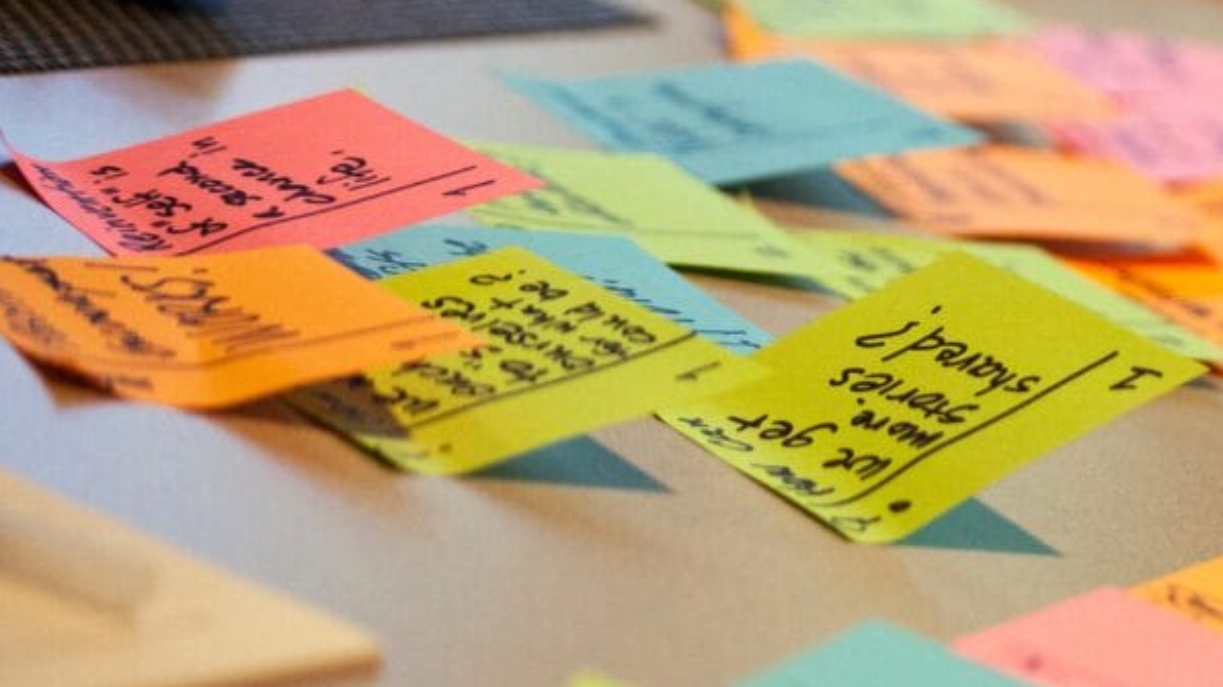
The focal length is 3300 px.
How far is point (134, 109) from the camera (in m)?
0.607
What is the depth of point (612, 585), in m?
0.481
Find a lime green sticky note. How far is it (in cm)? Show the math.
Position in the image: (924, 396)
Edge pixels: (702, 446), (1199, 364)
Apparent span = sqrt((1199 - 702)**2 + (446 - 364)**2) = 504 px
Real span ~ 8.3 cm
Distance from the camera = focal length * real span / apparent span = 3300 * 8.3 / 504 = 54.3 cm
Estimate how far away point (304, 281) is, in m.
0.529
